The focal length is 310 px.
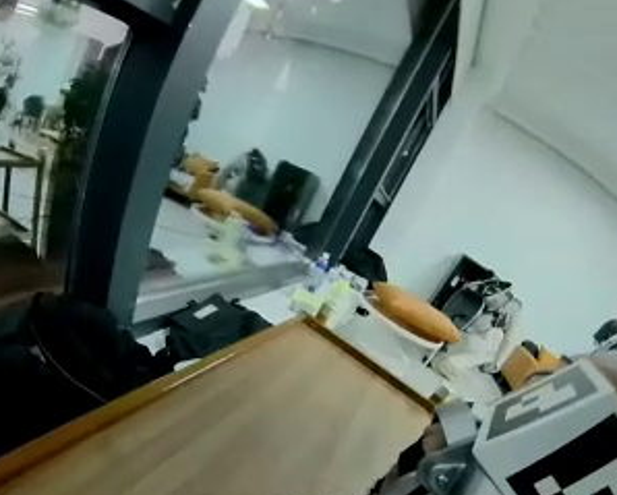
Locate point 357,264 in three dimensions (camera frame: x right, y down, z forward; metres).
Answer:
(0.356, 0.114, 2.323)

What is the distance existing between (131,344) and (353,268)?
1904 millimetres

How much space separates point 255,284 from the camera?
1.289 m

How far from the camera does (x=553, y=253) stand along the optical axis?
123.77 inches

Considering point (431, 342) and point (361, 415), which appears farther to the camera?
point (431, 342)

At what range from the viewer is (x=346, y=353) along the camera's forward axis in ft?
1.501

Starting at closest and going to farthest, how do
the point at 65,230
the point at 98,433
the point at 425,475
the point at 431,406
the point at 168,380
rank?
the point at 425,475
the point at 98,433
the point at 168,380
the point at 431,406
the point at 65,230

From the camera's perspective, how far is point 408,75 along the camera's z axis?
1.958m

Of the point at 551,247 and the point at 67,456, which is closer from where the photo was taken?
the point at 67,456

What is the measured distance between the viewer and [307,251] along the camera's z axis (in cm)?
211.5

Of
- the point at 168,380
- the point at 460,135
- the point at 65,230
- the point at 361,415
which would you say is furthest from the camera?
the point at 460,135

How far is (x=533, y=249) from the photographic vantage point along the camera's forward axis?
3146 mm

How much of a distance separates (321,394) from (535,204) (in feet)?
12.400

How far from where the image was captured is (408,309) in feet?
5.940

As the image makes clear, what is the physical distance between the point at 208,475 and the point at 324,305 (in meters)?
0.366

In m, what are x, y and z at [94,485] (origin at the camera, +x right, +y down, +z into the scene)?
(-0.136, 0.137, 0.129)

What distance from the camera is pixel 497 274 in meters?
3.147

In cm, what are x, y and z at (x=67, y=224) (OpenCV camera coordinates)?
(-45.5, -7.2, 52.9)

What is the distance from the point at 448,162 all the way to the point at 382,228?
88.8cm

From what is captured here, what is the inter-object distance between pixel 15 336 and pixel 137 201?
0.912 feet

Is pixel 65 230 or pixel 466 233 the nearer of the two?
pixel 65 230

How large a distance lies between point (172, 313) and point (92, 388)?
1.243ft

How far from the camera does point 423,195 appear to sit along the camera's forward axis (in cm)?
296.4
